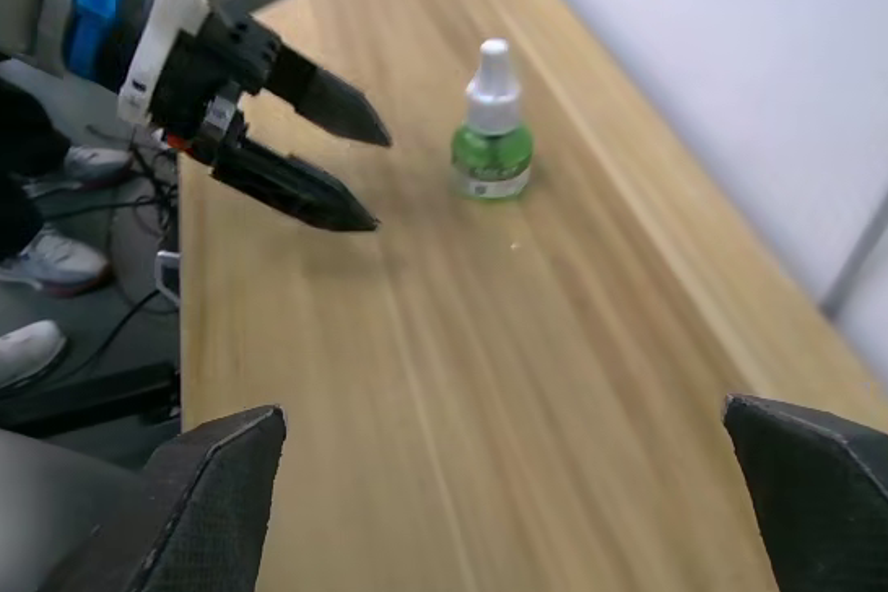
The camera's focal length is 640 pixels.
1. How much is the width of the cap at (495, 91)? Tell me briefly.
The cap at (495, 91) is approximately 25 millimeters in width.
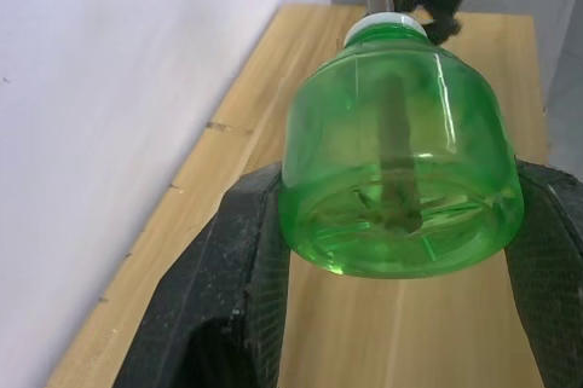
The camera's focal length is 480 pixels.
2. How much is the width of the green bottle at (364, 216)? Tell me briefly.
The green bottle at (364, 216) is approximately 39 millimeters in width.
